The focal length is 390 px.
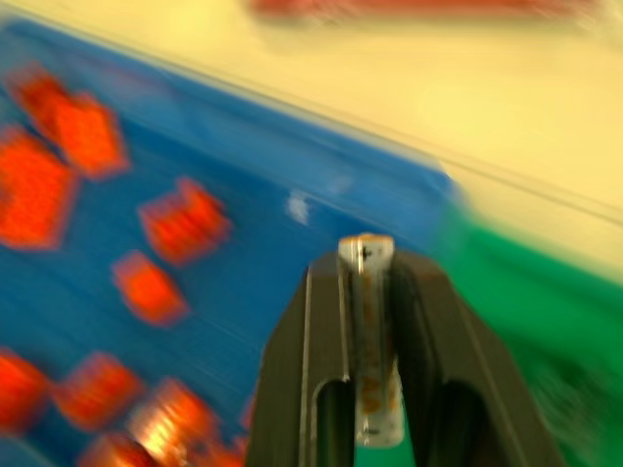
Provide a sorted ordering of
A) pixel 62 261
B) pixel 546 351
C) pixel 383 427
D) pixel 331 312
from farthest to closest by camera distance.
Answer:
pixel 62 261 → pixel 546 351 → pixel 383 427 → pixel 331 312

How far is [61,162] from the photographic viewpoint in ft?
0.890

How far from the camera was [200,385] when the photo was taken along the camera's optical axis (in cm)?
20.6

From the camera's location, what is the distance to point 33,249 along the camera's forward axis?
248 millimetres

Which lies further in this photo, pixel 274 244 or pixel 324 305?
pixel 274 244

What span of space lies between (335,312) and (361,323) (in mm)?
22

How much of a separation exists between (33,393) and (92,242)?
9.2cm

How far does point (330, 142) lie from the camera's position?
22.6 cm

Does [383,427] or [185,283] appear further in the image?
[185,283]

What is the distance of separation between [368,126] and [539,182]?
0.121 metres

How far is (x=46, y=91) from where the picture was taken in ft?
0.921

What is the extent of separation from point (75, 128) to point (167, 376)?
7.59 inches

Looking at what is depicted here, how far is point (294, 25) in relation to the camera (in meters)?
0.337

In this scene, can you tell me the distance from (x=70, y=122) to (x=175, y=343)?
18.5 cm

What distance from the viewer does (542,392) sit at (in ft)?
0.616

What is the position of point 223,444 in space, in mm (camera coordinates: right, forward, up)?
(-44, 190, -105)

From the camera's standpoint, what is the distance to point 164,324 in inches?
8.75

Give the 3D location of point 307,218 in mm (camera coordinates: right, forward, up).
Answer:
(-3, 244, 10)

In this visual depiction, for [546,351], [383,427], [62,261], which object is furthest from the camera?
[62,261]

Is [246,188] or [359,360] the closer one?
[359,360]

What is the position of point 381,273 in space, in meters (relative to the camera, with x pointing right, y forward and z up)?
(0.016, 0.087, -0.009)

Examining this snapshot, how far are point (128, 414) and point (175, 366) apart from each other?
3.2 centimetres

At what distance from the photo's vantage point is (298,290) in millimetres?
75
